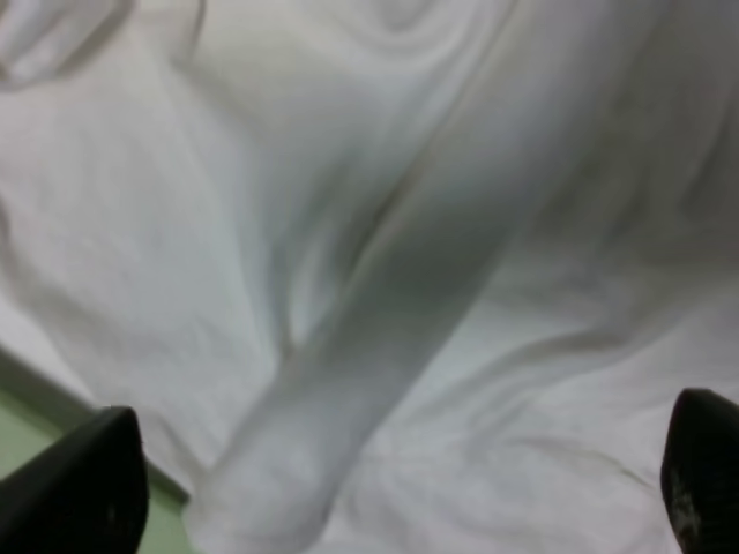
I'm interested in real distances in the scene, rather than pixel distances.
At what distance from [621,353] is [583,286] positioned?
0.090 feet

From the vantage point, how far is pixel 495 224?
0.228 metres

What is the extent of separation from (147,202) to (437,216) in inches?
3.68

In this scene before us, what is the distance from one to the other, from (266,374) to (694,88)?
0.546ft

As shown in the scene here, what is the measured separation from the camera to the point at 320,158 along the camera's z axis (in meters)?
0.218

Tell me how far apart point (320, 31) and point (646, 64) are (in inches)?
4.00

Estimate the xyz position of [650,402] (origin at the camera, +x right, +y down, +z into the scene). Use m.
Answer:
(0.096, 0.042, 0.247)

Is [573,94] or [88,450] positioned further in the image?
[573,94]

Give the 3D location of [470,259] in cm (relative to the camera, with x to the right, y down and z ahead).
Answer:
(3.1, -0.7, 22.9)

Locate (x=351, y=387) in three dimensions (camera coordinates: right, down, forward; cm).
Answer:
(-0.8, 3.3, 21.9)

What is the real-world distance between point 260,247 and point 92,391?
0.250ft

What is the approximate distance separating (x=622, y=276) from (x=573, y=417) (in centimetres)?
5.4

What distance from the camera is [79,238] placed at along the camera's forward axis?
0.747 ft

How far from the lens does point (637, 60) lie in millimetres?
220

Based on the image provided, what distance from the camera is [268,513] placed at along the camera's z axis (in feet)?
0.702

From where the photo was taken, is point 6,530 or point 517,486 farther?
point 517,486

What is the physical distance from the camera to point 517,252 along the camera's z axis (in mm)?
235

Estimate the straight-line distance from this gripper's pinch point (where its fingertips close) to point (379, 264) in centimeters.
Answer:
10.4

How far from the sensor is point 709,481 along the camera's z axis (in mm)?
111

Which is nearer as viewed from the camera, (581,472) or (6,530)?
(6,530)

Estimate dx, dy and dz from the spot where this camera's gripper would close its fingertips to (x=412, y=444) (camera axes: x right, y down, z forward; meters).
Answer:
(0.010, 0.028, 0.124)

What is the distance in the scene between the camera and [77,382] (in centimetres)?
23.5

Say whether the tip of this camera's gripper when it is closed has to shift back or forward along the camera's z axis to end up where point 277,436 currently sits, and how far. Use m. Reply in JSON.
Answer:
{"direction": "forward", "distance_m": 0.079}

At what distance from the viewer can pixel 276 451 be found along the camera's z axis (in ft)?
0.674

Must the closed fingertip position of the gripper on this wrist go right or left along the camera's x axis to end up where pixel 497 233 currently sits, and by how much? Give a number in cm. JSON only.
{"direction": "right", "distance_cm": 3.6}
